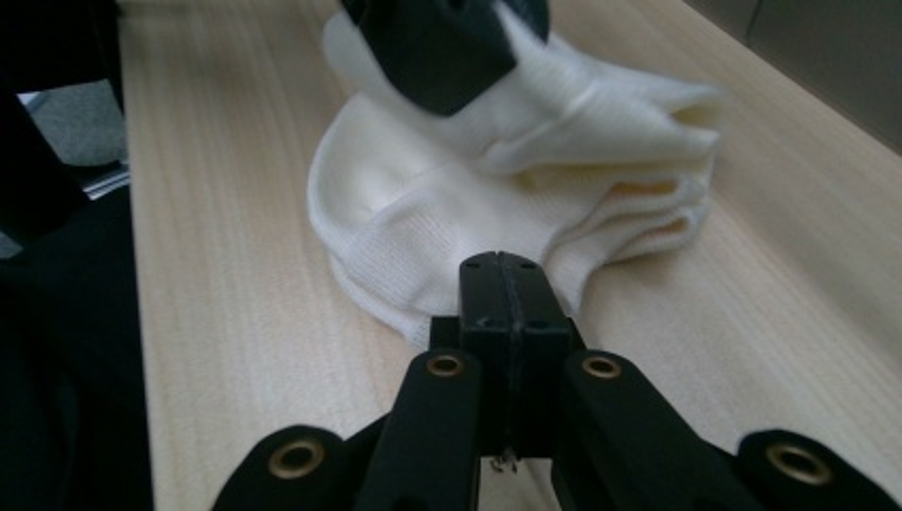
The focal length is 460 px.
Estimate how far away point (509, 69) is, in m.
0.069
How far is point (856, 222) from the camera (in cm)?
11.5
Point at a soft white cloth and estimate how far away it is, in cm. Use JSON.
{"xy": [571, 207], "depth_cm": 10.1}
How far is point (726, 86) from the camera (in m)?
0.141
